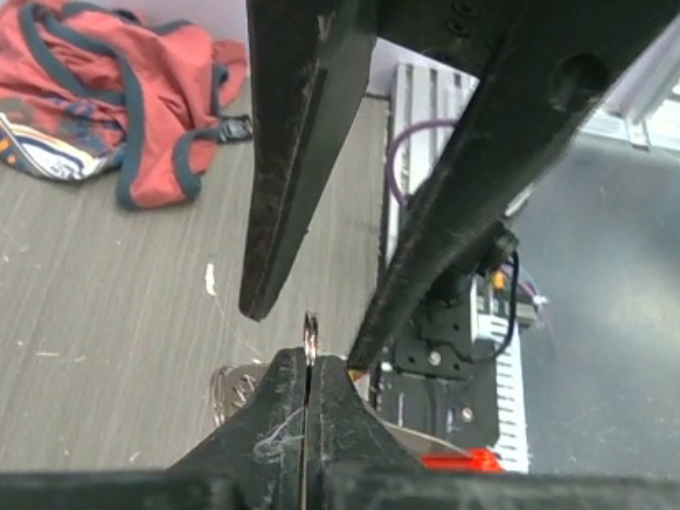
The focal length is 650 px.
distance from camera to the surface at (x=469, y=202), in cm? Approx. 11.8 centimetres
I'd like the distance from the camera to the surface at (x=632, y=443). Use cm. Approx. 55.7 centimetres
Which is farther from the spot the photo was taken from, the surface at (x=141, y=347) or the surface at (x=291, y=2)? The surface at (x=141, y=347)
Using depth, how far is the surface at (x=291, y=2) from the surface at (x=20, y=387), in cm? Approx. 47.5 centimetres
closest to cam between the surface at (x=20, y=387) and the surface at (x=297, y=190)? The surface at (x=297, y=190)
Along the viewing direction, how far away is the surface at (x=91, y=42), in cm? Approx. 62.6 centimetres
What distance is there between the surface at (x=141, y=347) and the surface at (x=469, y=202), in cm? Approx. 46.0 centimetres
Distance, the surface at (x=91, y=42) to the surface at (x=297, y=190), in cm? Approx. 58.0 centimetres
